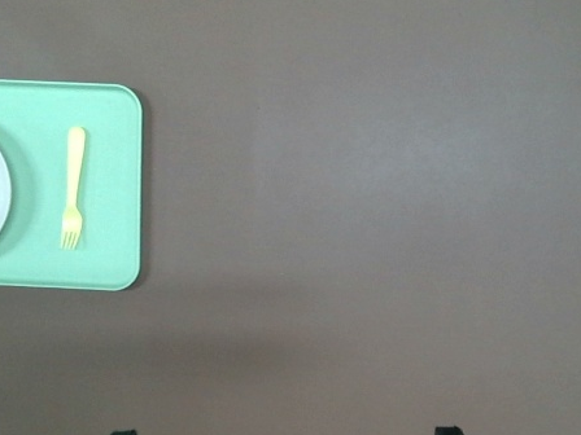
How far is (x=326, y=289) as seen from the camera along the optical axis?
656 millimetres

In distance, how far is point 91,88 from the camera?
0.67 metres

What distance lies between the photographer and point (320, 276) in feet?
2.15

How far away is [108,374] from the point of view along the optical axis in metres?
0.68

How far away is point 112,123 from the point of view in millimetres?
668

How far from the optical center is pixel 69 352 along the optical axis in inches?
26.95

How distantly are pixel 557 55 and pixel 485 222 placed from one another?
22.7cm

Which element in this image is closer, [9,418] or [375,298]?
[375,298]

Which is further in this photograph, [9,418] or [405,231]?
[9,418]

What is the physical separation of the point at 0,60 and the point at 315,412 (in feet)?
2.03

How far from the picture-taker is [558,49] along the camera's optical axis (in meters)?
0.62

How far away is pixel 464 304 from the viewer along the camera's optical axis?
642 millimetres

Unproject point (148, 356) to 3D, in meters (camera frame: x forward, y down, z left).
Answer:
(0.676, 0.189, 0.191)

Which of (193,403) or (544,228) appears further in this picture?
(193,403)

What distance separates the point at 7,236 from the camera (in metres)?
0.68

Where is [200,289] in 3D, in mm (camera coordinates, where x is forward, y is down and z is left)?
(668, 96, 118)

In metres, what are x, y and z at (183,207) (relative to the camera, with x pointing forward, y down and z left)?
(0.667, -0.012, 0.138)

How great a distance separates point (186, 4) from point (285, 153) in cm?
22.5

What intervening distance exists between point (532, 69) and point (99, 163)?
56.7cm

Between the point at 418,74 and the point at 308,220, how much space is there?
0.762ft

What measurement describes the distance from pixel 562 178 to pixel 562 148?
38 mm
